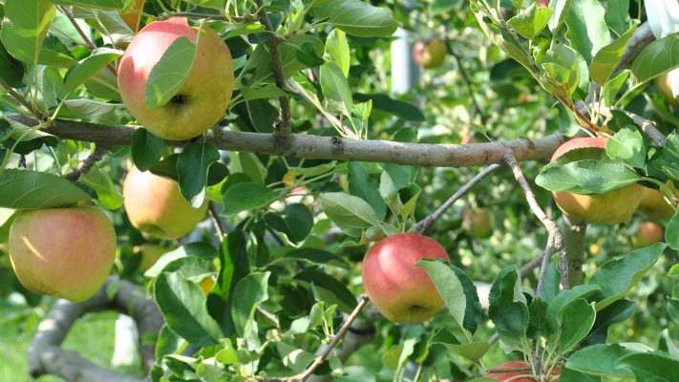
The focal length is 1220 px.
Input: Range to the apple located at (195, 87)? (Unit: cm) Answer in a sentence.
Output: It's 85.2 centimetres away.
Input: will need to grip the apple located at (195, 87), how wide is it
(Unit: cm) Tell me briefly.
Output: Around 8.1 centimetres, I'd say.
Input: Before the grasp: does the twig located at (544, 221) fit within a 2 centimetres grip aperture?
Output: Yep
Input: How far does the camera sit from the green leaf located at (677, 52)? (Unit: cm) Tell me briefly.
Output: Somewhere near 88.2 centimetres.
